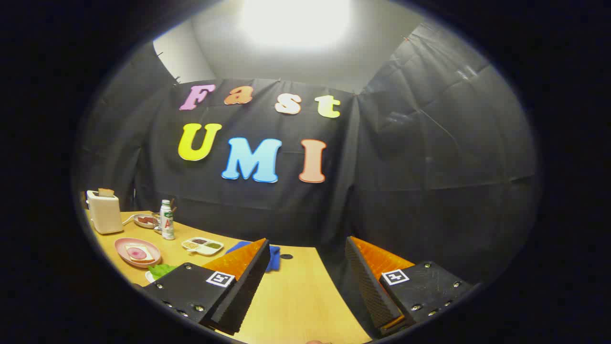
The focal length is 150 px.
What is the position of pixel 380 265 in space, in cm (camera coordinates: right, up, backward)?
(5.0, -7.5, -8.2)

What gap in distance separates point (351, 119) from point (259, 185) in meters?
0.754

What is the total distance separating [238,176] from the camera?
79.3 cm

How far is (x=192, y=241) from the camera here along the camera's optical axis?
42.7 cm

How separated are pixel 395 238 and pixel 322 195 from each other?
489 mm

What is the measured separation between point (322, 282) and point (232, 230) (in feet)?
1.984

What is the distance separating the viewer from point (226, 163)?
0.790 meters

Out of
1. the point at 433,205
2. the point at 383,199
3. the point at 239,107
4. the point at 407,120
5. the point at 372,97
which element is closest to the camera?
the point at 433,205

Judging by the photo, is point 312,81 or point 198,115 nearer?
point 198,115

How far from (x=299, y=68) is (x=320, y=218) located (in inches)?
54.89

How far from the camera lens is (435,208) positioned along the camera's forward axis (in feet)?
1.150

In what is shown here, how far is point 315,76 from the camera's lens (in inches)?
41.41

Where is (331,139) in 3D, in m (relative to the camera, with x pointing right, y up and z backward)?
(0.138, 0.247, -0.930)

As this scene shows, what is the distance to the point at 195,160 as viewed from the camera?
2.452 feet

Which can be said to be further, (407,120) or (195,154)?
(195,154)

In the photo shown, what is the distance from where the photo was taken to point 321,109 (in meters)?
0.952

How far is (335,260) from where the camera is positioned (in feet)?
2.677

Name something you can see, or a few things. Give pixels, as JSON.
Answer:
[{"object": "bench", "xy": [296, 306]}]
